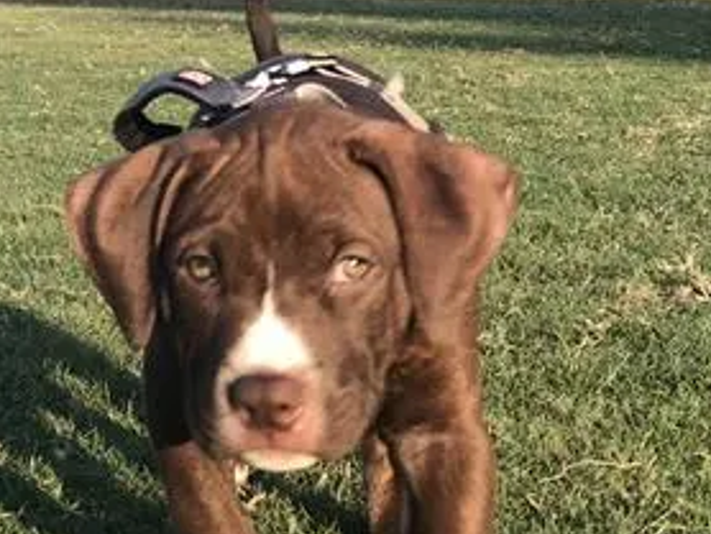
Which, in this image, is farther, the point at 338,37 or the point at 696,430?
the point at 338,37

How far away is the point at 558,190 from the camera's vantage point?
757 centimetres

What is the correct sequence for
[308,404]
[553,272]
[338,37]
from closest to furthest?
[308,404]
[553,272]
[338,37]

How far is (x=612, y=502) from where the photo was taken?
151 inches

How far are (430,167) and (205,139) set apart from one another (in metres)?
0.43

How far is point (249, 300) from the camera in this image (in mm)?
2654

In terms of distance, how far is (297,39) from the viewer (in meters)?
16.1

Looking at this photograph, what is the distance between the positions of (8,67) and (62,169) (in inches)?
241

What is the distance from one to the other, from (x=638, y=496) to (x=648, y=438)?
1.39 feet

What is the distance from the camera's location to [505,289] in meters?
5.78

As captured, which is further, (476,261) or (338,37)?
(338,37)

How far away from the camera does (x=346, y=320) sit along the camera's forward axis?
2.68 metres

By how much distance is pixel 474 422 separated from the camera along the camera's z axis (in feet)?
9.60

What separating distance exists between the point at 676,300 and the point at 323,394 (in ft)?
10.4

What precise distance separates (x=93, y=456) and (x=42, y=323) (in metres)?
1.35

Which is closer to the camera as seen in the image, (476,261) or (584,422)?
(476,261)

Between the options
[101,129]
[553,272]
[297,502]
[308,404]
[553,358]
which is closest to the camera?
[308,404]

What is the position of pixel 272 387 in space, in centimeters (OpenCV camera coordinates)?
(-13, 19, 253)

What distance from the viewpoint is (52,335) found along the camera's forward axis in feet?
17.8

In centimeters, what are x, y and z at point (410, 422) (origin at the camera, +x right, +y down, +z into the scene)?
(10, 28, 289)

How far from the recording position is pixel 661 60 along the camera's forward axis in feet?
44.0

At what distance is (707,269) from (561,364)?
48.7 inches

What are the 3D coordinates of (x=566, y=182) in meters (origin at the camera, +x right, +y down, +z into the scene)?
(1.02, -0.41, 7.74)
